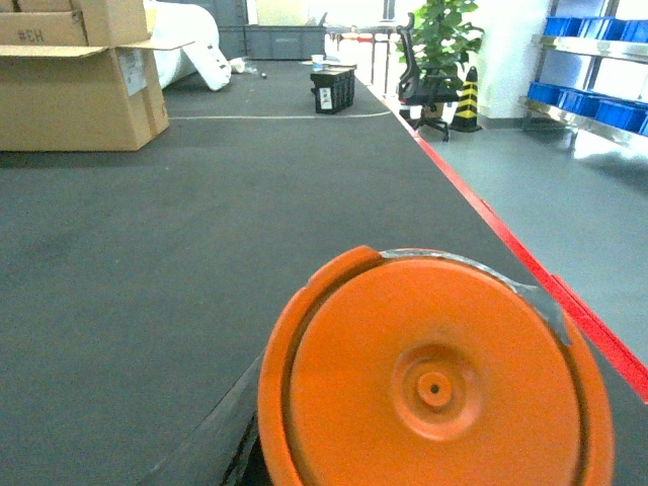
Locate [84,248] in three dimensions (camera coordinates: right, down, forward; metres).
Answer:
(-0.396, -0.006, 0.649)

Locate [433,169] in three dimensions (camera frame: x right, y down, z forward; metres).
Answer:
(0.244, -0.198, 0.971)

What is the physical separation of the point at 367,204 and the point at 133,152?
2.179 ft

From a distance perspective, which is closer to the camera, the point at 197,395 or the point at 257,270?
the point at 197,395

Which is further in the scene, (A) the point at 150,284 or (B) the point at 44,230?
(B) the point at 44,230

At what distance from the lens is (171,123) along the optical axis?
4.351ft

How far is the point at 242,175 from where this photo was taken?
36.51 inches

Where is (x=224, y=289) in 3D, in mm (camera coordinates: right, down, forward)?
(-147, 50, 558)

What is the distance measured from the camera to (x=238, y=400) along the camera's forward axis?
2.88 inches

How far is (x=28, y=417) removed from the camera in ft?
1.25

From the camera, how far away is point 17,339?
1.540ft

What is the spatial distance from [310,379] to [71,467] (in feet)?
1.25

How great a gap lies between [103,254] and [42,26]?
0.68m

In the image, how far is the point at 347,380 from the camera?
0.07 m

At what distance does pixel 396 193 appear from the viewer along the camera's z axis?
85.0 cm

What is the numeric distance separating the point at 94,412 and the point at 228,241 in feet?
1.11

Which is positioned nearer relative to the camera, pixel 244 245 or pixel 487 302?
pixel 487 302

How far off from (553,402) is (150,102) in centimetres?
128.7

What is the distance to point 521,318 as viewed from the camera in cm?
6.8

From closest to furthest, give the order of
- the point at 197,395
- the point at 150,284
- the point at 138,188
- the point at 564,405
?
the point at 564,405
the point at 197,395
the point at 150,284
the point at 138,188

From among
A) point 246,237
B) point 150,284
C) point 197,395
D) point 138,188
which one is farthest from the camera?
point 138,188

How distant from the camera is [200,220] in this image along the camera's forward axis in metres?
0.74

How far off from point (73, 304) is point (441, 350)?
0.58 meters
